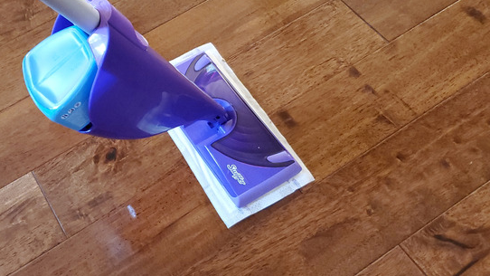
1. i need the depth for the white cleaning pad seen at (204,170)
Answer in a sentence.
I'd estimate 1.22m.
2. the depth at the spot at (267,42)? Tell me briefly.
About 1.33m.
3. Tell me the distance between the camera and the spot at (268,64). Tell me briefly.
About 1.31m.
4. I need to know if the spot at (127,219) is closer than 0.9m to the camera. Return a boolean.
False
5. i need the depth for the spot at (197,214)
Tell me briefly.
Roughly 1.20m.
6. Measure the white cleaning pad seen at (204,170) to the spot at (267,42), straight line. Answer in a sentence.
I get 0.27m.
